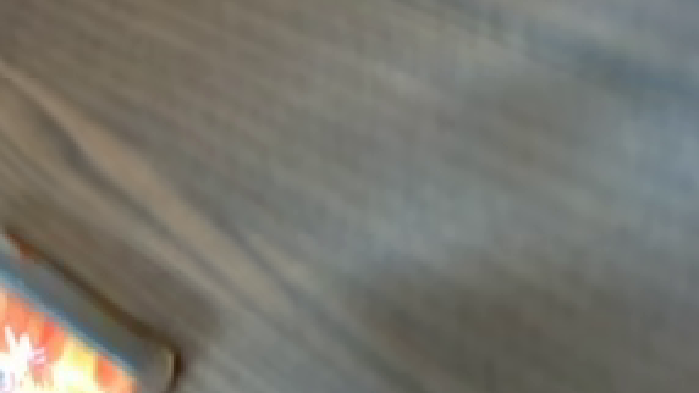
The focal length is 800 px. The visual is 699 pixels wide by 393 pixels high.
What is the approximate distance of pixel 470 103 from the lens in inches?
8.32

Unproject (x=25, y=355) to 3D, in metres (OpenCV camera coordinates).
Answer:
(-0.087, 0.042, 0.206)

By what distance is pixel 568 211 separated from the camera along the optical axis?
20.7 cm

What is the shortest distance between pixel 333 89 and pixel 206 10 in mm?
45

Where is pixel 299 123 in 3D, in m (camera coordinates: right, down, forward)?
(-0.014, -0.020, 0.222)

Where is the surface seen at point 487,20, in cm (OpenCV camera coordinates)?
(3.6, -4.6, 21.0)

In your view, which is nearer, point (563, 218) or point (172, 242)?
point (563, 218)

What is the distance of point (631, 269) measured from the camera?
204mm

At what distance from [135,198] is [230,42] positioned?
0.054 meters

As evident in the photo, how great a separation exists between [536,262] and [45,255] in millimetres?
146

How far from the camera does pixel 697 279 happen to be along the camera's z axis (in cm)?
20.1

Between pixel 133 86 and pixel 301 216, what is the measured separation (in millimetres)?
64

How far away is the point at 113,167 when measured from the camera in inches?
9.22

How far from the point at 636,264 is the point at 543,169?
0.107ft

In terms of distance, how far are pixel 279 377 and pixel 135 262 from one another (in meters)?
0.055

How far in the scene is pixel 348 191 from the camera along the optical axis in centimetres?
21.9

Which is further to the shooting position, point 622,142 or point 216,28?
point 216,28

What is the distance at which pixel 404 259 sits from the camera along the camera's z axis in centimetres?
21.6

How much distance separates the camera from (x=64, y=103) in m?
0.237

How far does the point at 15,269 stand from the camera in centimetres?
22.2
